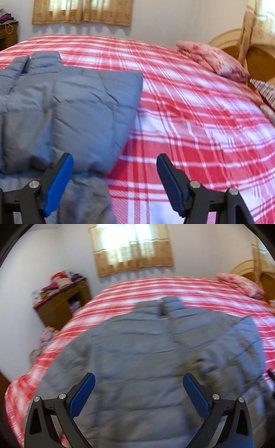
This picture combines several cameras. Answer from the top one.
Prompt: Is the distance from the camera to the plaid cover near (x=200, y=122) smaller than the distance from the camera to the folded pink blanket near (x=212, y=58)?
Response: Yes.

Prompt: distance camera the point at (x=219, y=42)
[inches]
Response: 50.8 in.

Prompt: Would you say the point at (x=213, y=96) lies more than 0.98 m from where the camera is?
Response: No.

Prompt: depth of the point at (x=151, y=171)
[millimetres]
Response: 190 mm.

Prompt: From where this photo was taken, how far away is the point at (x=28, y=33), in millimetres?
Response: 1577 mm.

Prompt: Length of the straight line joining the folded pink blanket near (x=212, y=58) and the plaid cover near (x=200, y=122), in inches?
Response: 31.0 in.

